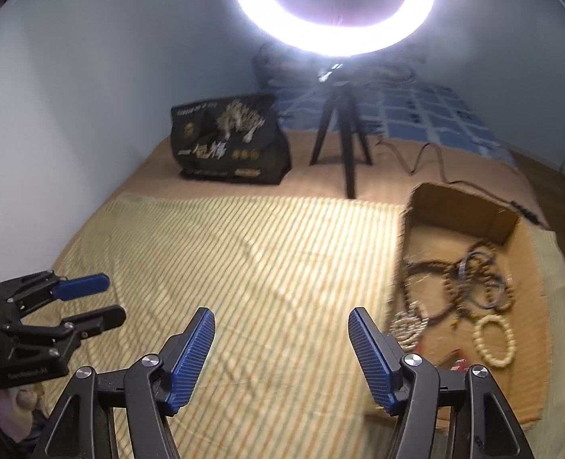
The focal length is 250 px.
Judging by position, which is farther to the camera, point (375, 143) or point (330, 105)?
point (375, 143)

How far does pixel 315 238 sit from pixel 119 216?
0.385 metres

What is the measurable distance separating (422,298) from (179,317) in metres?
0.268

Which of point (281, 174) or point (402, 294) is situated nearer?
point (402, 294)

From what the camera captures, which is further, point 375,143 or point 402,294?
point 375,143

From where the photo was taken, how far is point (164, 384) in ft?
0.195

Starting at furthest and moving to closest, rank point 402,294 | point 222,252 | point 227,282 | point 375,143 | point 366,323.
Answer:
point 375,143
point 222,252
point 227,282
point 402,294
point 366,323

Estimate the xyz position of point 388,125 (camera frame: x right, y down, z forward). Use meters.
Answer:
(0.282, -0.282, 0.577)

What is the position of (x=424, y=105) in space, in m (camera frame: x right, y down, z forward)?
(0.521, -0.470, 0.721)

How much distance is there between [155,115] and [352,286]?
69.0 centimetres

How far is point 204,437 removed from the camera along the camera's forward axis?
0.508 ft

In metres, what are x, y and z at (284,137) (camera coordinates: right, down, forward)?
(0.003, -0.154, 0.390)

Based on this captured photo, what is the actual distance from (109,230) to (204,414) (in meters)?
0.381

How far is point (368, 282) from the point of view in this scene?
0.250 meters

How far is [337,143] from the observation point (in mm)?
497

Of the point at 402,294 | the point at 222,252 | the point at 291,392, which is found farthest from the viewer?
the point at 222,252

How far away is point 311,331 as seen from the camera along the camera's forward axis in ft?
0.728

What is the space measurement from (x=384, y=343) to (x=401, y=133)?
0.593 meters

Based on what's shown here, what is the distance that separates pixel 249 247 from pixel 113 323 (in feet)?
0.638

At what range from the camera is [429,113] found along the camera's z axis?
2.155ft

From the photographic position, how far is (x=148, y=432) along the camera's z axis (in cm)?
3.8

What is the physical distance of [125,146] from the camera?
1.743 feet

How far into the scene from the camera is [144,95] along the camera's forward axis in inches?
21.24
